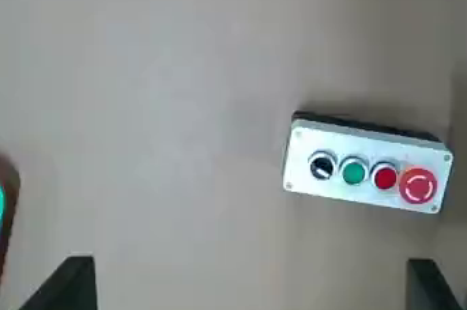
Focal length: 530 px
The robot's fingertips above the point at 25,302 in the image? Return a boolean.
true

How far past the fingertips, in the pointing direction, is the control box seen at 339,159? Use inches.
approximately 15.4 in

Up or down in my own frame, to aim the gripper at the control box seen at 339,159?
down

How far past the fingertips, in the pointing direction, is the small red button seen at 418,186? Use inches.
approximately 15.0 in

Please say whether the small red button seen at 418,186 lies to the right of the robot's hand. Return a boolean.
true

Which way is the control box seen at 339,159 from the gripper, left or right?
right

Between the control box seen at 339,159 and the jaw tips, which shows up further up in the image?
the control box seen at 339,159

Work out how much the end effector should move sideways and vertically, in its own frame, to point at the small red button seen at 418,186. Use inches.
5.6 in right; 3.6 in down

